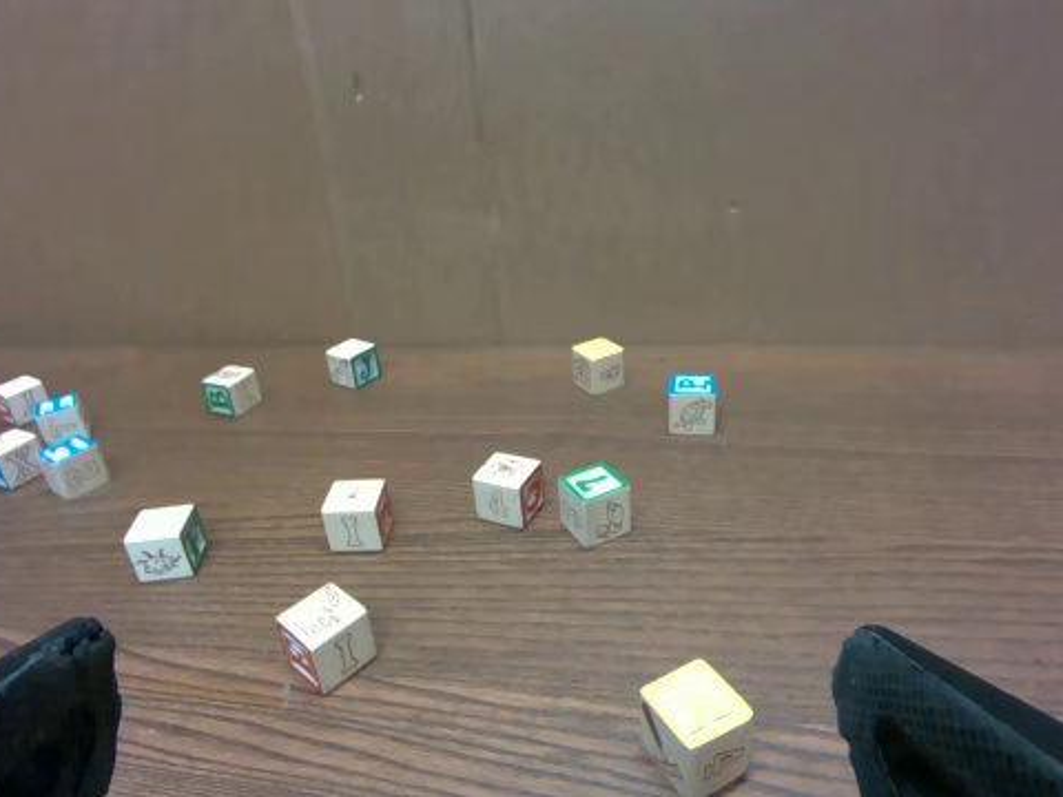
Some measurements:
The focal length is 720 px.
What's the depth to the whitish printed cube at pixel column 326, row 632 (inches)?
12.5

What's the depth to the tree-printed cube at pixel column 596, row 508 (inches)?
15.3

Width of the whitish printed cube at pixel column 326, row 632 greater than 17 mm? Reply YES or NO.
YES

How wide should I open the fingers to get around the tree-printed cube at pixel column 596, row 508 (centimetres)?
3.9

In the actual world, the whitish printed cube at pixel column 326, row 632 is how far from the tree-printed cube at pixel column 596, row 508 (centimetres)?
15.3

